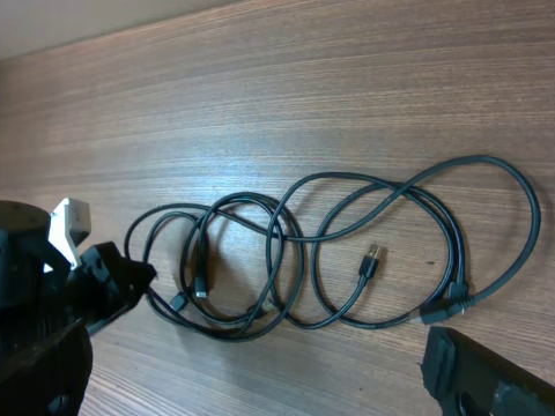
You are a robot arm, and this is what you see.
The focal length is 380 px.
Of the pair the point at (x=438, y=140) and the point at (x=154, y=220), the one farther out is the point at (x=154, y=220).
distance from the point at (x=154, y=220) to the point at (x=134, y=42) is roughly 11.3 in
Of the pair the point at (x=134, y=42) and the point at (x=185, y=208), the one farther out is the point at (x=134, y=42).
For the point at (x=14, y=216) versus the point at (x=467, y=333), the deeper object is the point at (x=467, y=333).
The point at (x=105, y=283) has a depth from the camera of 13.2 in.
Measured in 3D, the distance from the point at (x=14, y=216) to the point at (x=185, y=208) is 8.9 in.
